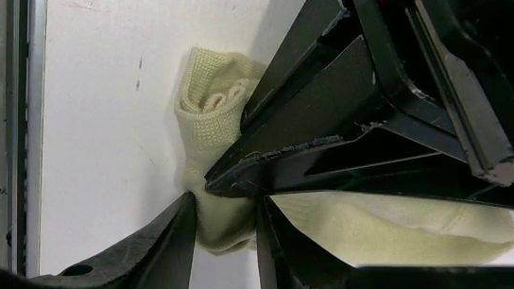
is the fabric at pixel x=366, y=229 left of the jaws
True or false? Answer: False.
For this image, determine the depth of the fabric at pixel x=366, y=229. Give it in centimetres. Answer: Approx. 15.3 centimeters.
